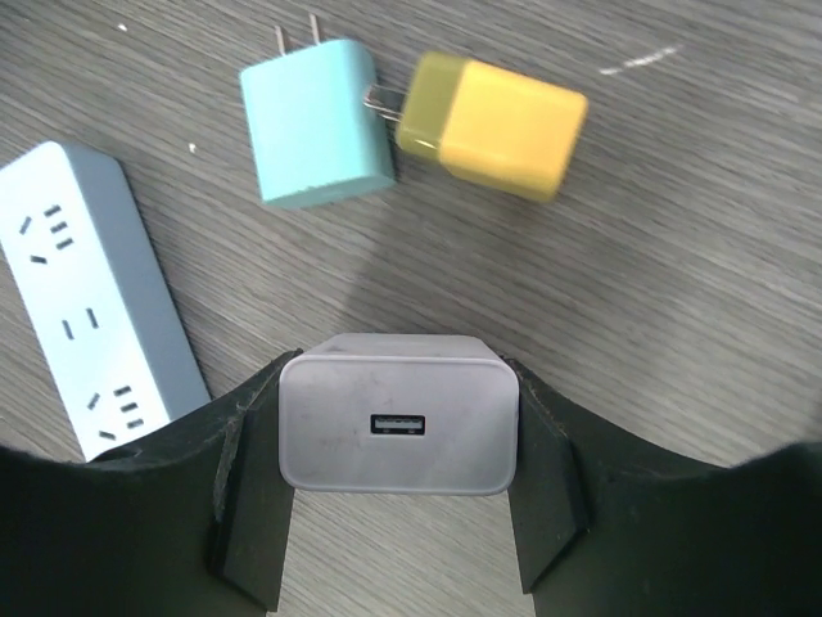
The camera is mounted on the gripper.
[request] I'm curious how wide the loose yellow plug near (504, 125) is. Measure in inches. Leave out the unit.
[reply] 1.1
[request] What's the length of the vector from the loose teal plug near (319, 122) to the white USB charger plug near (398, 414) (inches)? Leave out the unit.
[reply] 3.6
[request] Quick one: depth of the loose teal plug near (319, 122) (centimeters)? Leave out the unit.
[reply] 15.0
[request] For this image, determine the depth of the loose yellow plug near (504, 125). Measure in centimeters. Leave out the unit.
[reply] 12.4
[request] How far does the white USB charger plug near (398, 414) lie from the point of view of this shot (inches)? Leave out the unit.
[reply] 4.2
